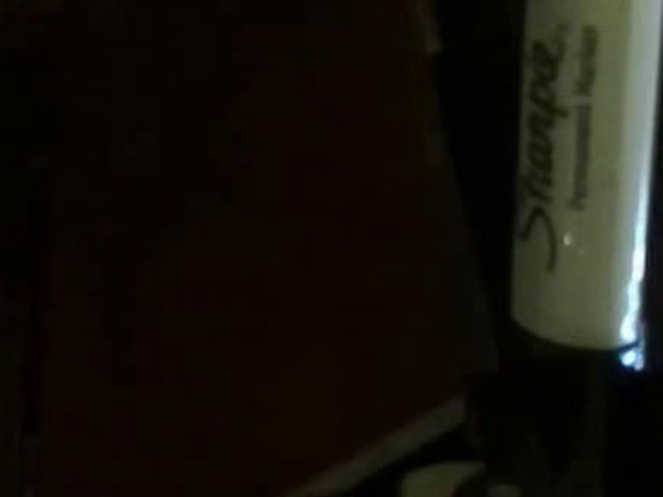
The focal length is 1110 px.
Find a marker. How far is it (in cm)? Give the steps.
Position in the image: (597, 59)
Edge pixels: (523, 47), (662, 56)
Apparent size = sqrt((662 - 523)^2 + (56 - 47)^2) = 139 px
Real size ≈ 1.8 cm
Distance = focal length * real size / apparent size = 1110 * 1.8 / 139 = 14.4 cm
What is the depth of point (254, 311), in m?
0.268
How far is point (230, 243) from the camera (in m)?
0.284
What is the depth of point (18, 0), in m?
0.384
